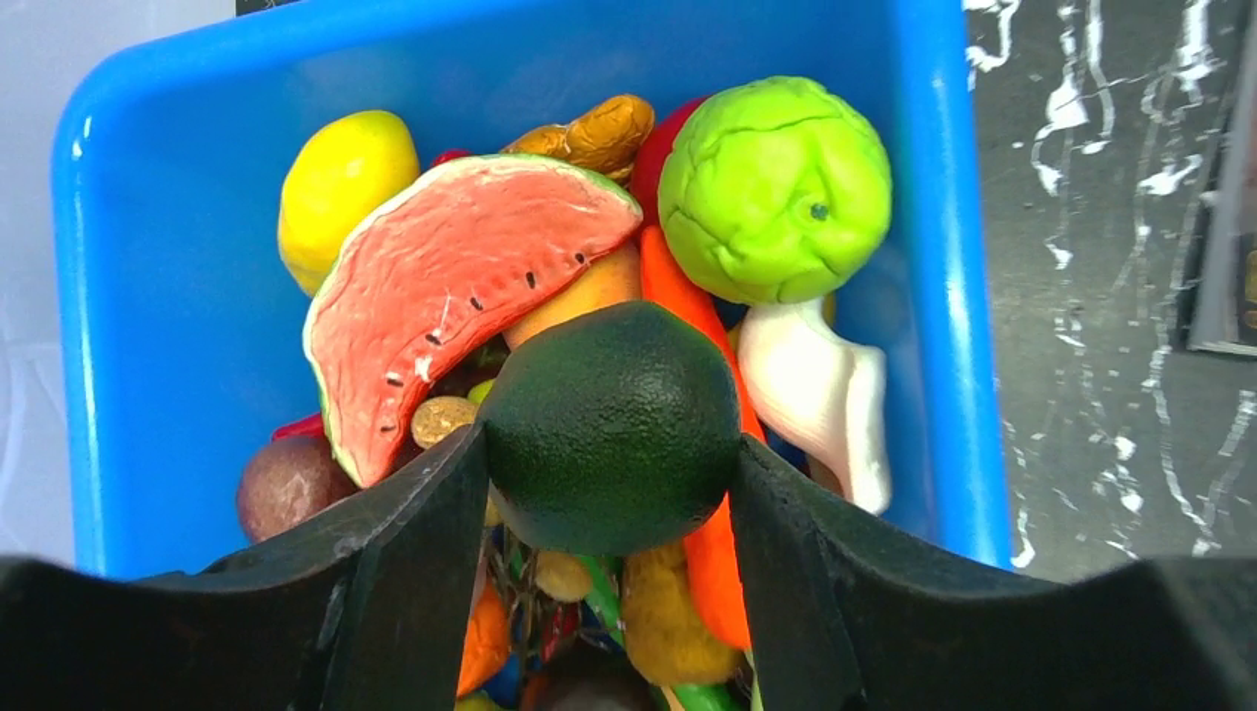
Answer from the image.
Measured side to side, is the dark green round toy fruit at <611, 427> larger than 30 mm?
Yes.
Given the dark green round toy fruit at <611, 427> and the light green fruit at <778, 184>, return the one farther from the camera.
The light green fruit, I'd say.
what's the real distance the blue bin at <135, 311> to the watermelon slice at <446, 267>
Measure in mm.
The distance is about 126 mm.
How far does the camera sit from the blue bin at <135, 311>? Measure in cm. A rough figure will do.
About 24 cm from the camera.
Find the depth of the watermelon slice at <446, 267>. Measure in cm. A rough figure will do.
Maybe 22 cm.
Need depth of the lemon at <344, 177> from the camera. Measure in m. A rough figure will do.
Roughly 0.24 m from the viewpoint.
